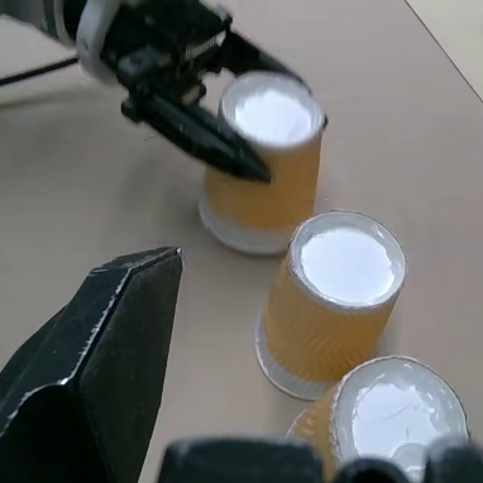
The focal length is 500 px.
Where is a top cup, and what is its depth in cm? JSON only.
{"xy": [267, 108], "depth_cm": 26.3}
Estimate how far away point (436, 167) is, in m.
0.392
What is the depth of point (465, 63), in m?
0.483
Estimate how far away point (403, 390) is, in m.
0.183
